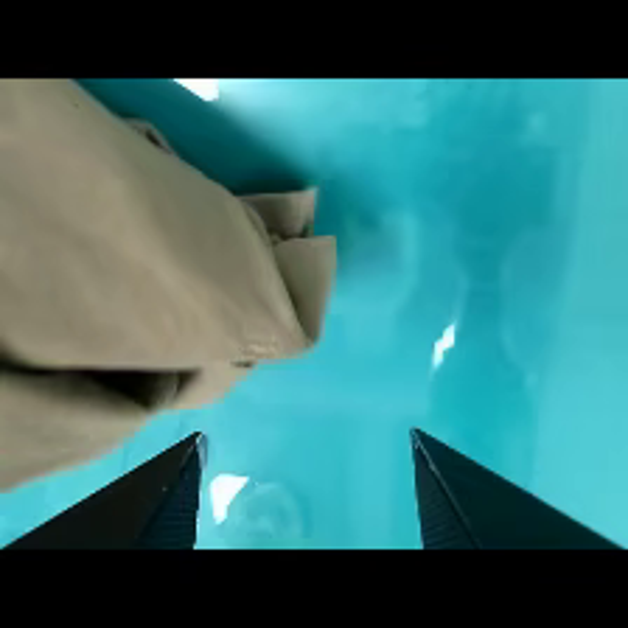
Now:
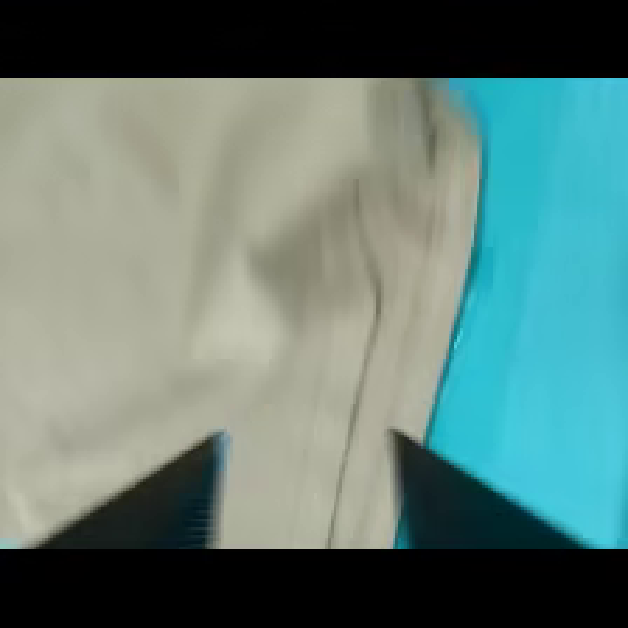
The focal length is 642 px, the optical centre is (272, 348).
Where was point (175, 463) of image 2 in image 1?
on the gripper
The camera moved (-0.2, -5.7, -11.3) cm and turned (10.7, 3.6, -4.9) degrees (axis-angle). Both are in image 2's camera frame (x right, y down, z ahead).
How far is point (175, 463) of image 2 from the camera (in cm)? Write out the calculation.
Same point in image 1: it moves with the camera, so can't triangulate
Depth: about 14.6 cm
